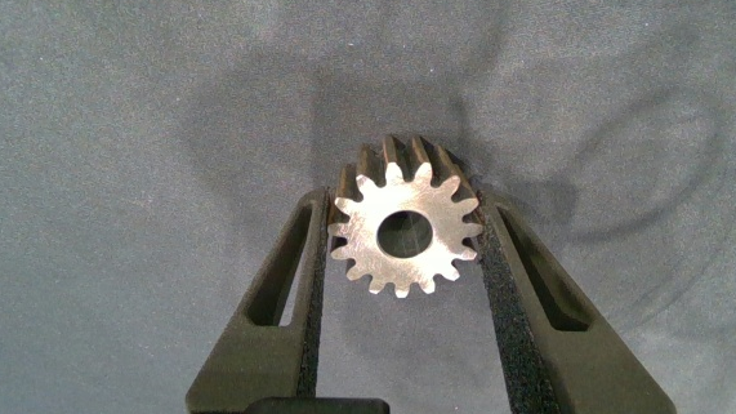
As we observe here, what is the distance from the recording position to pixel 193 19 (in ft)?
0.372

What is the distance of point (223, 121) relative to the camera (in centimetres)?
12.6

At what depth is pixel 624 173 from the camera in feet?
0.451

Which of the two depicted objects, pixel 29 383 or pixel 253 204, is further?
pixel 29 383

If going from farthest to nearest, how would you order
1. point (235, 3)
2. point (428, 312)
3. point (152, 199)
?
point (428, 312)
point (152, 199)
point (235, 3)

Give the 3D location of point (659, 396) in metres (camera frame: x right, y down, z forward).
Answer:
(0.046, 0.030, 0.065)

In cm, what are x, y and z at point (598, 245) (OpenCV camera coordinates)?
(8.3, 1.4, 15.0)

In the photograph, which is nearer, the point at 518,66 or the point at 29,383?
the point at 518,66

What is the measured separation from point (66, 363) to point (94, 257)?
0.057m

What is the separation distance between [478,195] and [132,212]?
113 millimetres

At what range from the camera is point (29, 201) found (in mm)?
136

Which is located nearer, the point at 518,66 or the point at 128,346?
the point at 518,66

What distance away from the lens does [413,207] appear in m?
0.114

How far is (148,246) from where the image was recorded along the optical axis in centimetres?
14.4

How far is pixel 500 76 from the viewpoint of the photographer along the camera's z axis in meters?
0.122

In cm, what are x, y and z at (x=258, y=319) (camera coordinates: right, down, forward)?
(-2.2, 2.2, 8.2)

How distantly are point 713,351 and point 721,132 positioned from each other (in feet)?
0.329

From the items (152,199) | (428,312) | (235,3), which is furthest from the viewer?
(428,312)

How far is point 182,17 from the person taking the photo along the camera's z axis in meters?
0.113

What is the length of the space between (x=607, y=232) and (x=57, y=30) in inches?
7.17

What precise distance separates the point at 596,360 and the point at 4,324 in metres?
0.200

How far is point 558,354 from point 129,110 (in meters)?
0.128

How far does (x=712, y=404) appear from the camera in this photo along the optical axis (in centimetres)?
18.8
